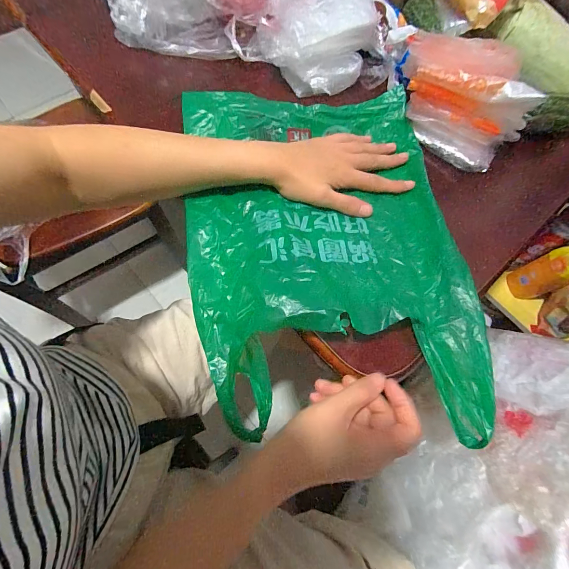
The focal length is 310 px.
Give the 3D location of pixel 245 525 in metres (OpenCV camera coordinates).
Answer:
(-0.041, 0.252, 0.323)

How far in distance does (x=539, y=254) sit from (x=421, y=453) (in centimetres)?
48.8

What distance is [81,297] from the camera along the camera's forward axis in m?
0.999

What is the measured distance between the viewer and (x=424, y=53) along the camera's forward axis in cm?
36.2

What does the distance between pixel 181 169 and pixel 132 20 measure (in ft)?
0.885

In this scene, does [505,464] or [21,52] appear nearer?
[505,464]

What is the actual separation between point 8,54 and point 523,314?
7.746 feet

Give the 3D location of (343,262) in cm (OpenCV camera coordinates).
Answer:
(6.2, -2.3, 32.3)

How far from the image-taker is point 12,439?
0.652ft

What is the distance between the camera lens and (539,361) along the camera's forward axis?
415 mm

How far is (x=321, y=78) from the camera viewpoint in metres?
0.412

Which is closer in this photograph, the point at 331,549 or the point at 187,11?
the point at 331,549

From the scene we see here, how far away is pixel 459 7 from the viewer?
399 millimetres

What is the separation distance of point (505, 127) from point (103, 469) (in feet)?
1.958

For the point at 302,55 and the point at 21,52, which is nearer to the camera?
the point at 302,55

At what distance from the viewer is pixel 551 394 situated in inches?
14.86

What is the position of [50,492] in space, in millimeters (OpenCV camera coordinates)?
(-155, 138, 205)

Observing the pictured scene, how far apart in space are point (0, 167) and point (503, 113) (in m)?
0.494

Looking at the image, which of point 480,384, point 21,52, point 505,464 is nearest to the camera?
point 480,384

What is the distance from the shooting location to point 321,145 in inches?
14.34

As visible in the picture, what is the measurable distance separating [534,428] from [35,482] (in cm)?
48.3

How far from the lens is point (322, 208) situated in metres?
0.355

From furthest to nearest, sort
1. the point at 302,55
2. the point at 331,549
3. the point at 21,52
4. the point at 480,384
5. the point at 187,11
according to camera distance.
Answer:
the point at 21,52
the point at 187,11
the point at 302,55
the point at 331,549
the point at 480,384
